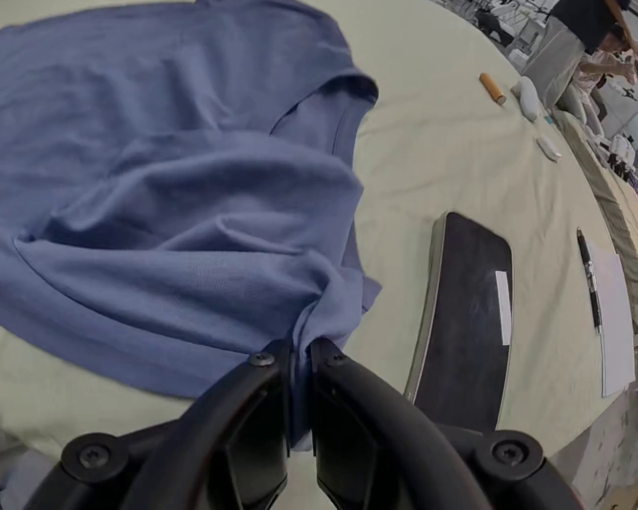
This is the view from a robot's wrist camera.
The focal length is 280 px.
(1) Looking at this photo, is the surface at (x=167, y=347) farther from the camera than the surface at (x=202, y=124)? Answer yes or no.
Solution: No.
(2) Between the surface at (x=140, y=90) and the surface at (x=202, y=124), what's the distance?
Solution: 9.8 cm.
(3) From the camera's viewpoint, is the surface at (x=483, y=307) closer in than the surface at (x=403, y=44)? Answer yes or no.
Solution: Yes.
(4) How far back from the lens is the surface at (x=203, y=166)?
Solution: 15.1 cm.
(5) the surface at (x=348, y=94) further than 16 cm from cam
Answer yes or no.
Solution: Yes.
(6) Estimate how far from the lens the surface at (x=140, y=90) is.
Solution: 19.3 cm.
